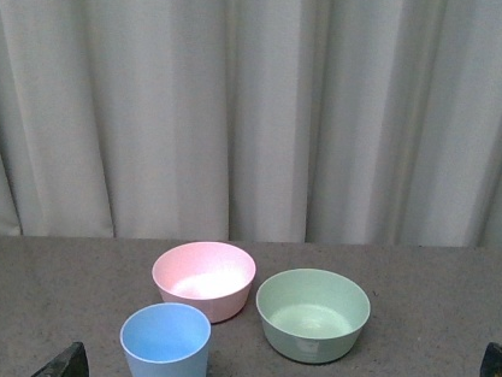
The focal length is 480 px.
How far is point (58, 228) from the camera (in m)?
0.711
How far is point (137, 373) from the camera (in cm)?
39.9
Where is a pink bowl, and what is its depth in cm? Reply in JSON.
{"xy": [201, 275], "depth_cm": 61.0}
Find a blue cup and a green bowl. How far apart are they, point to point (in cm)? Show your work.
Blue cup: at (164, 337), depth ≈ 45.1 cm
Green bowl: at (313, 311), depth ≈ 55.2 cm
Gap in the image plane ≈ 15.7 cm
Depth gap = 55.2 − 45.1 = 10.1 cm
Total distance = √(gap in the image plane² + depth gap²) = √(15.7² + 10.1²) = 18.7 cm
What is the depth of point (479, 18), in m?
0.565
